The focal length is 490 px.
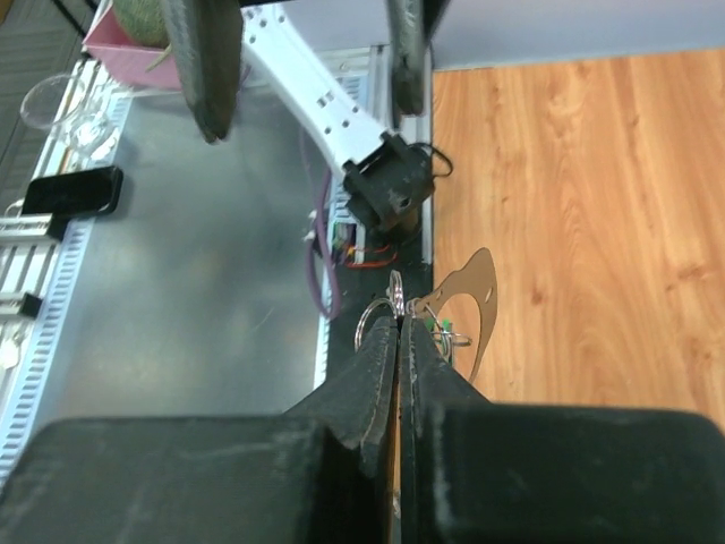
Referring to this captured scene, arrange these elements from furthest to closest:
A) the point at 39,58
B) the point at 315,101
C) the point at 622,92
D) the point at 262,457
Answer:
the point at 39,58, the point at 622,92, the point at 315,101, the point at 262,457

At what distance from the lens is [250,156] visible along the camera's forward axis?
0.687m

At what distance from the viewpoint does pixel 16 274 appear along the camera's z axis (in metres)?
0.687

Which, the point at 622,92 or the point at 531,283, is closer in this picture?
the point at 531,283

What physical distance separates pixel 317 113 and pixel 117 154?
0.424 meters

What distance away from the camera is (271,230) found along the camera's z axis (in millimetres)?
631

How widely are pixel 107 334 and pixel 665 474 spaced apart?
0.682m

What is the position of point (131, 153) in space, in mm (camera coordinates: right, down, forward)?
(-336, -174, 734)

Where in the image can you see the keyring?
(381, 309)

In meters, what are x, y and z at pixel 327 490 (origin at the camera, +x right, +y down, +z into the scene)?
(-0.003, 0.019, 0.044)

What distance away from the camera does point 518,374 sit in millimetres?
501

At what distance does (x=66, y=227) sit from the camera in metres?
0.701

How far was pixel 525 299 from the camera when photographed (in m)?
0.531

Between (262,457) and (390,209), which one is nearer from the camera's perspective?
(262,457)

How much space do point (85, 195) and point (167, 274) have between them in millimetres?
185

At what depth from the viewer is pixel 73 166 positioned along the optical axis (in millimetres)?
744

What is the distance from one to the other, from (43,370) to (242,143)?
38.2cm

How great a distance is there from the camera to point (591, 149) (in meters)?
0.585
